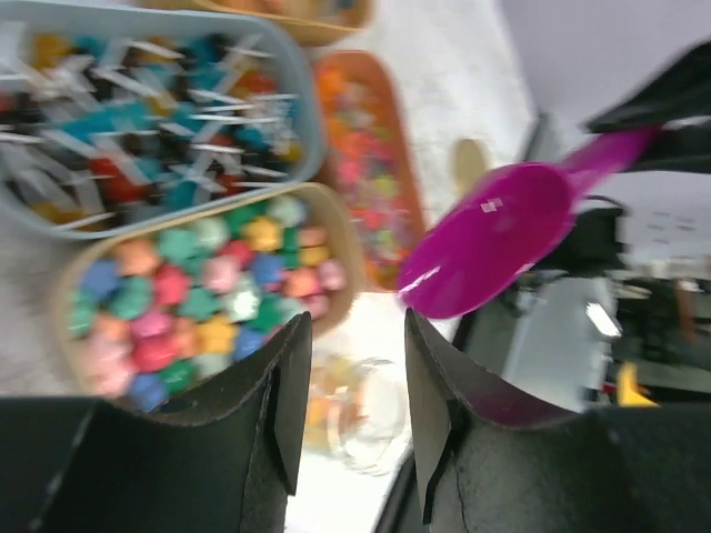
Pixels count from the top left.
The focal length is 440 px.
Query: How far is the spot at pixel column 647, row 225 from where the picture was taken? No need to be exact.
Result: About 535 millimeters.
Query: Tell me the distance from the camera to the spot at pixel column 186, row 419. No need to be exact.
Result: About 63 millimeters.
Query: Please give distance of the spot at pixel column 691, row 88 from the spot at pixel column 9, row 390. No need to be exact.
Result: About 394 millimeters.
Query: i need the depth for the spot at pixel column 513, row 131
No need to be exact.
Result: About 675 millimeters.
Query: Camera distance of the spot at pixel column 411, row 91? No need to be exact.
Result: About 462 millimeters.
